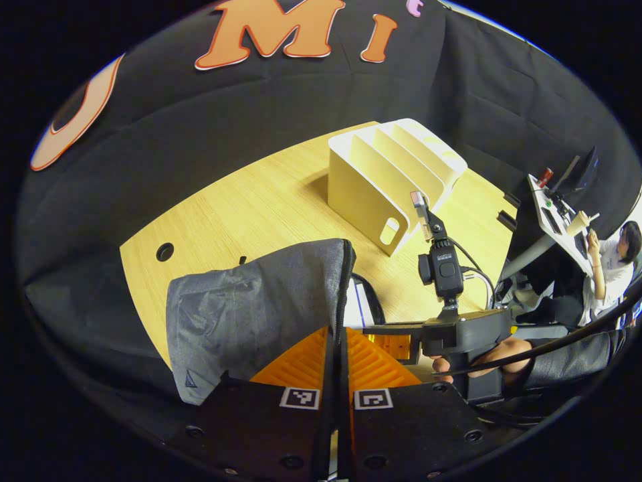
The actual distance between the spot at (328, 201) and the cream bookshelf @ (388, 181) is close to 161 millimetres.
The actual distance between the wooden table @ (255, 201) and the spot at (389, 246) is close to 362 millimetres.
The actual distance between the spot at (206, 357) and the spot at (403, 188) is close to 529 millimetres.
